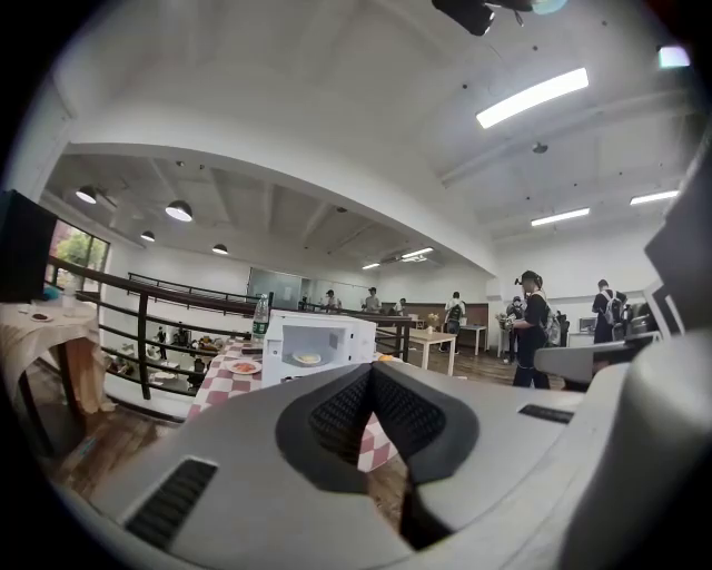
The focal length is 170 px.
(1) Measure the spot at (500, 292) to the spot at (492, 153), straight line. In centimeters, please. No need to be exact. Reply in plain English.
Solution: The segment joining the spot at (500, 292) and the spot at (492, 153) has a length of 358 cm.
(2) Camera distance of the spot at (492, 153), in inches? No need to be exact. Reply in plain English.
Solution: The spot at (492, 153) lies at roughly 67 in from the camera.
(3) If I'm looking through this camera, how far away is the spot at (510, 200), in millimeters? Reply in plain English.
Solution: The spot at (510, 200) is at a depth of 2607 mm.
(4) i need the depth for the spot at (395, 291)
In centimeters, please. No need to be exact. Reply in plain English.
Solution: The z-distance from the camera to the spot at (395, 291) is 558 cm.
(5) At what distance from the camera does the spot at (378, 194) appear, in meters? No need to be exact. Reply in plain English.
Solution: The spot at (378, 194) lies at roughly 1.83 m from the camera.
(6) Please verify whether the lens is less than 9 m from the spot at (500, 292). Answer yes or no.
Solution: Yes
